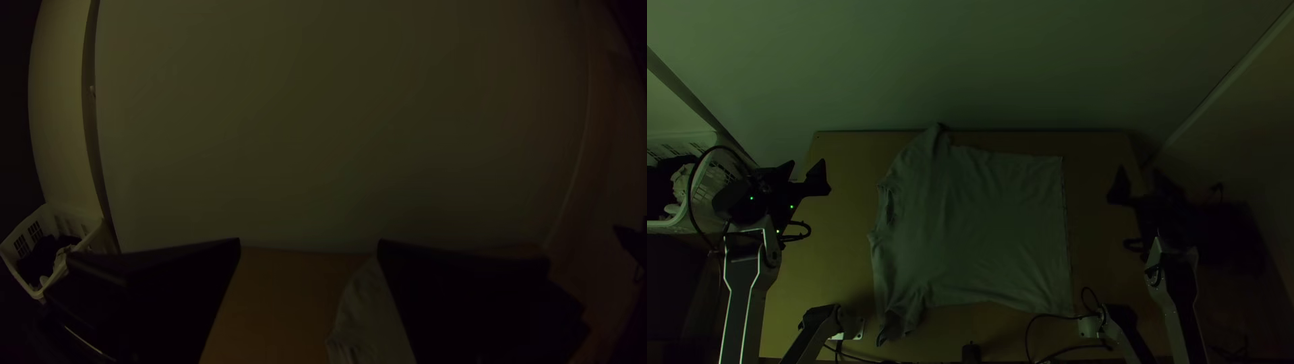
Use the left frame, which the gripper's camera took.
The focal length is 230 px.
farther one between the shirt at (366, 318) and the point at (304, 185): The point at (304, 185).
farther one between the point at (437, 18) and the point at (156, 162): The point at (156, 162).
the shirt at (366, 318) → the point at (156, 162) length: 58.4 centimeters.
